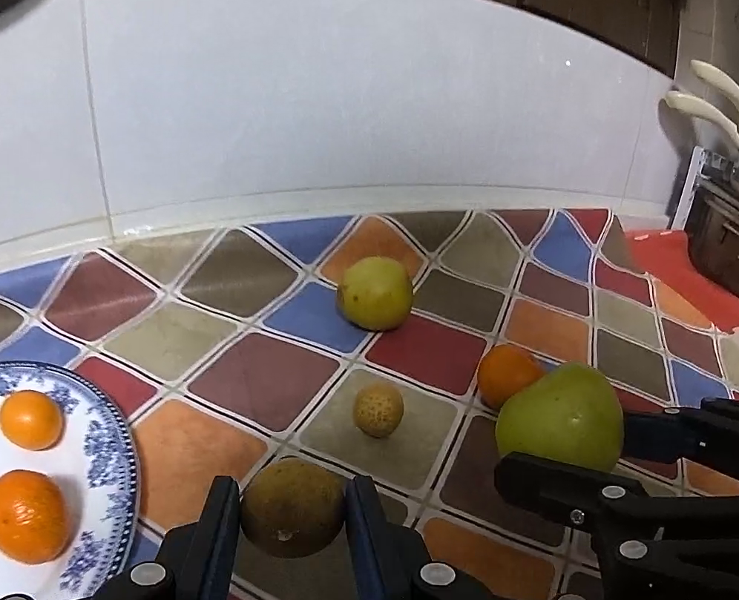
Question: For this image, determine the depth of the point at (634, 389). [cm]
Answer: 28.6

Question: Work out how far the point at (372, 558) is from the point at (621, 72). [cm]
Answer: 55.8

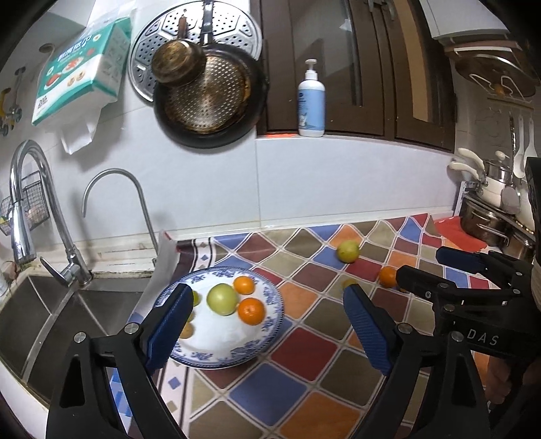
Question: For this image, determine the depth of the point at (340, 322). [cm]
Answer: 27.9

Question: Work out how far the point at (340, 322) is from the point at (390, 171). [cm]
Answer: 40.1

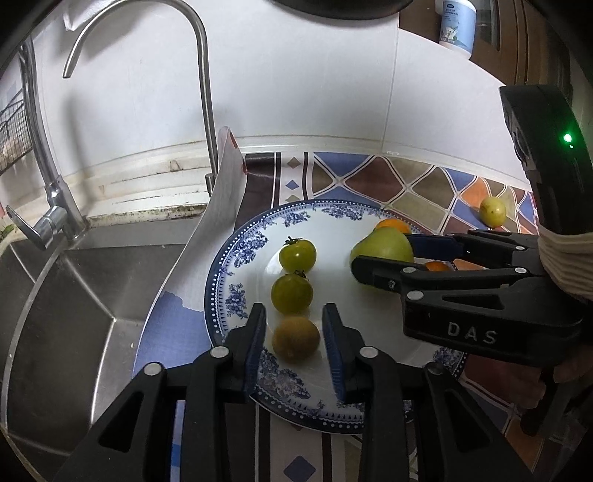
Question: For this image, determine the depth of the point at (449, 330). [cm]
Answer: 6.9

Question: Work out how far the point at (449, 330) is from the point at (450, 389). [cm]
Answer: 2.4

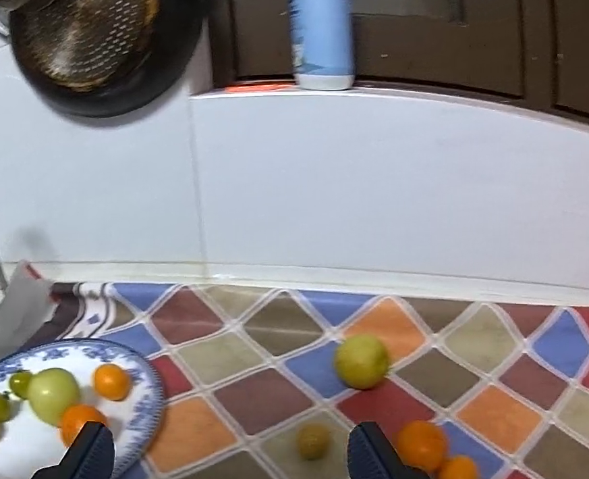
Question: For this image, determine the depth of the point at (276, 242). [cm]
Answer: 44.2

Question: Work out how far the point at (92, 221) is from the point at (265, 450). [cm]
Answer: 33.0

